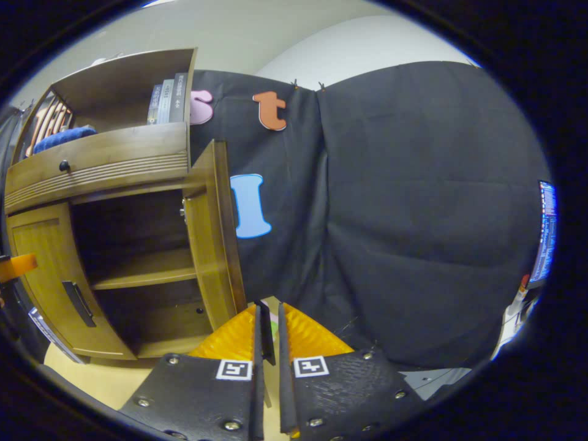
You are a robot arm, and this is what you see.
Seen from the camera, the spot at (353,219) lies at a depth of 37 in.
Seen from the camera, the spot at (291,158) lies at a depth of 37 in.
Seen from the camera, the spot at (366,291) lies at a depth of 35 in.
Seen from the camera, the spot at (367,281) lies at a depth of 35 in.
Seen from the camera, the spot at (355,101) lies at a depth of 34 in.
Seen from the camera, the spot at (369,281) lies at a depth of 34 in.
